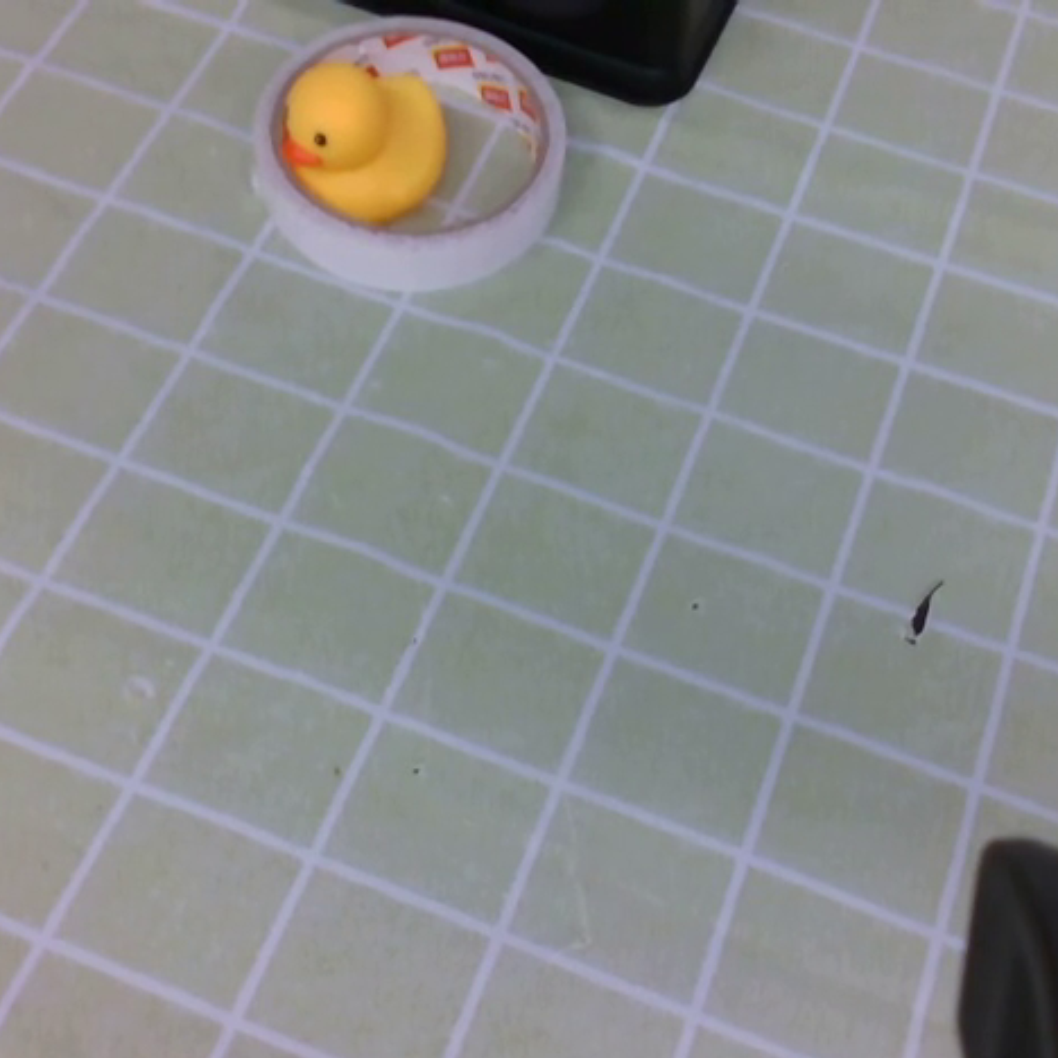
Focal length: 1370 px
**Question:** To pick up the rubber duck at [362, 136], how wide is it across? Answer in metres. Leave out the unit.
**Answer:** 0.050

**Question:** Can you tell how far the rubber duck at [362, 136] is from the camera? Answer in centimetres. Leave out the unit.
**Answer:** 39.0

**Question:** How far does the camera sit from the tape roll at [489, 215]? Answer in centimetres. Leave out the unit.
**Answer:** 40.0

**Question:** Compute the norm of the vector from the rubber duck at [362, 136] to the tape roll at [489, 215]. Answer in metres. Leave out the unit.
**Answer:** 0.042

